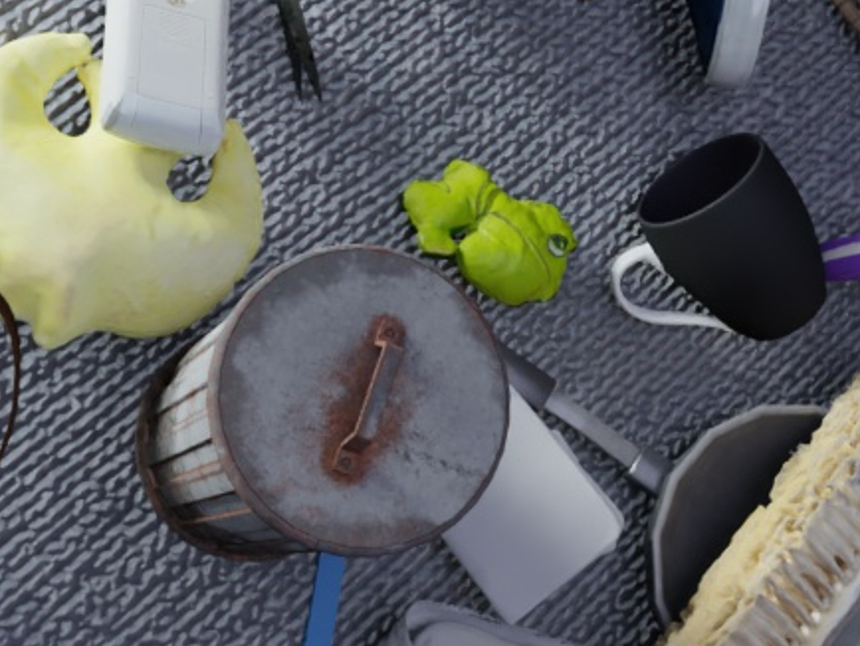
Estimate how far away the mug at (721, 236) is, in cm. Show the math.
Endpoints: (681, 155), (795, 332)
Physical size ≈ 11.9 cm
Apparent size = √((795 − 681)² + (332 − 155)²) = 211 px
Focal length ≈ 1820 px
Depth = focal length × physical size ÷ apparent size = 1820 × 11.9 ÷ 211 = 102.6 cm
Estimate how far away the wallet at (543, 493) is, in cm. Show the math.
Endpoints: (510, 398), (620, 537)
Physical size ≈ 9.2 cm
Apparent size = √((620 − 510)² + (537 − 398)²) = 177 px
Depth = focal length × physical size ÷ apparent size = 1820 × 9.2 ÷ 177 = 94.6 cm
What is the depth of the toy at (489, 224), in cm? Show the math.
Endpoints: (405, 189), (564, 275)
Physical size ≈ 9.8 cm
Apparent size = √((564 − 405)² + (275 − 189)²) = 181 px
Depth = focal length × physical size ÷ apparent size = 1820 × 9.8 ÷ 181 = 98.5 cm
